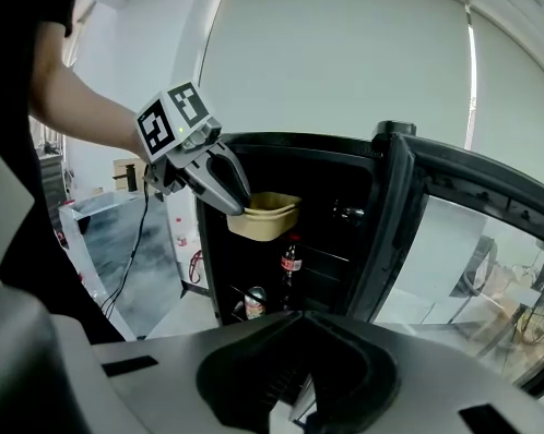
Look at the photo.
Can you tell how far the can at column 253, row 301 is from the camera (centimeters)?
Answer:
45.2 centimetres
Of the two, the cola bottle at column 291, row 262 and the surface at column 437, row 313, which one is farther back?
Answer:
the surface at column 437, row 313
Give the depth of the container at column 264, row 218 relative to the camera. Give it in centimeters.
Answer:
27.3 centimetres
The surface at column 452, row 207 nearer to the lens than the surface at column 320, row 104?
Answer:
yes
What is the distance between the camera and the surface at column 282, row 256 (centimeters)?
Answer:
46.0 centimetres
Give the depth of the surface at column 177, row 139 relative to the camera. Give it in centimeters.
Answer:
18.1 centimetres
